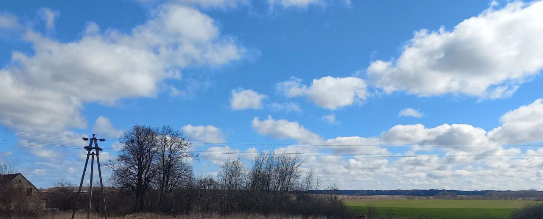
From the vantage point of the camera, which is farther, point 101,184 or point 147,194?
point 147,194

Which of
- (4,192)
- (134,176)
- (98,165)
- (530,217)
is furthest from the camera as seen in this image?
(134,176)

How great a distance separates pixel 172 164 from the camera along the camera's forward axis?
5425 cm

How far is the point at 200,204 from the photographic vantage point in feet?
162

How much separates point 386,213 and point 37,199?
4872 centimetres

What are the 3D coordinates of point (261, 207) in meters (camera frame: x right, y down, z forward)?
(-1.21, 12.44, 50.31)

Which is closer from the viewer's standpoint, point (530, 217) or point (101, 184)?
point (101, 184)

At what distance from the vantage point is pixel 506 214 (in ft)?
197

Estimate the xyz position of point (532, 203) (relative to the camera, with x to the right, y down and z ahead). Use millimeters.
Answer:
(30429, 10926, 46375)

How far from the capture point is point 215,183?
52562 mm

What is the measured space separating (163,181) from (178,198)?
3873 mm

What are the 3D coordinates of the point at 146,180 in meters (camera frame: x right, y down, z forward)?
(-16.62, 9.42, 52.94)

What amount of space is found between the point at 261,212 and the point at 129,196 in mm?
17804

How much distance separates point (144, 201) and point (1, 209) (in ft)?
60.1

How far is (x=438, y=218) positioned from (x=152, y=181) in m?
41.4

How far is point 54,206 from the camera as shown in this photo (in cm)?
5522

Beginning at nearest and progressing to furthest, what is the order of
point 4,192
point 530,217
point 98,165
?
point 98,165 → point 4,192 → point 530,217

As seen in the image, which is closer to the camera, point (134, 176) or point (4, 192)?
point (4, 192)

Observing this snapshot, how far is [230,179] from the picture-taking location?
5541 centimetres

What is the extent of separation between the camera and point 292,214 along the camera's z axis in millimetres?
47906

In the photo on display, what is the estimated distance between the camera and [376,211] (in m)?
59.8

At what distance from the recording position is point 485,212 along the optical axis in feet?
220

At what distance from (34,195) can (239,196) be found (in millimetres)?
23357
